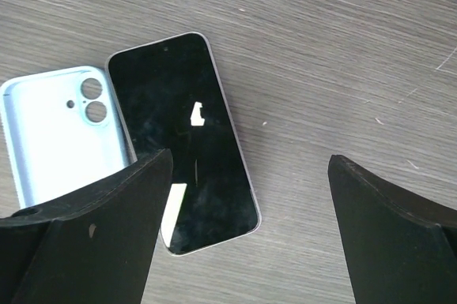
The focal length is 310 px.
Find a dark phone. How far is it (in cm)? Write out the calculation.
Position in the image: (172, 108)
Edge pixels: (153, 43), (214, 243)
Apparent size = √((214 - 153)² + (243 - 43)²) = 209 px
Actual size ≈ 15.8 cm
Distance from the camera = focal length × actual size / apparent size = 310 × 15.8 / 209 = 23.4 cm
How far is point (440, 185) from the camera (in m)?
0.261
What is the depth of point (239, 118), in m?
0.242
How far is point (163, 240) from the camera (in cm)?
23.7
